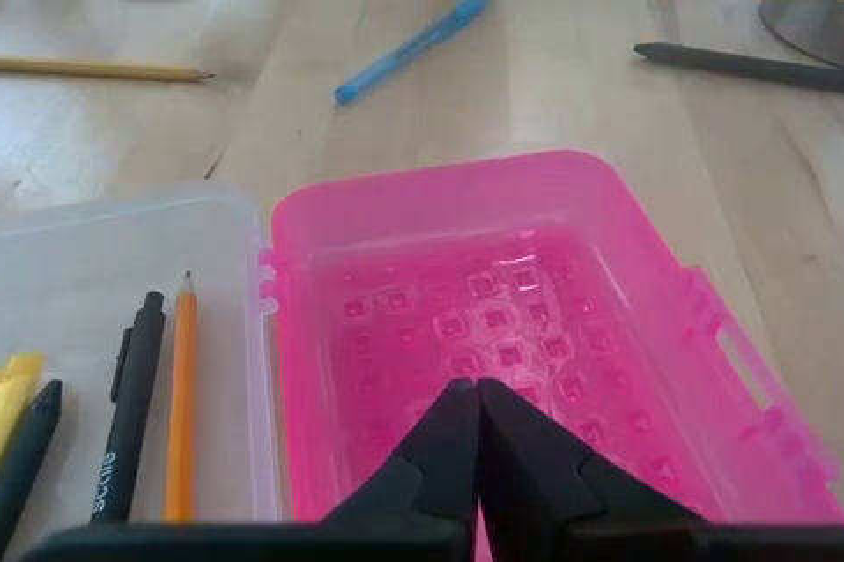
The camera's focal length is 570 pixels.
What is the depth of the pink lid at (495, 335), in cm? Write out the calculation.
Physical size: about 15.9 cm
Edges: (278, 335), (747, 336)
Size in pixels = sqrt((747 - 278)^2 + (336 - 335)^2) = 469 px
Depth = focal length * physical size / size in pixels = 570 * 15.9 / 469 = 19.3 cm
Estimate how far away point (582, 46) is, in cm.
34.4
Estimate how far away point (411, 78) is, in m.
0.321
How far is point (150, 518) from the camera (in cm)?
16.7
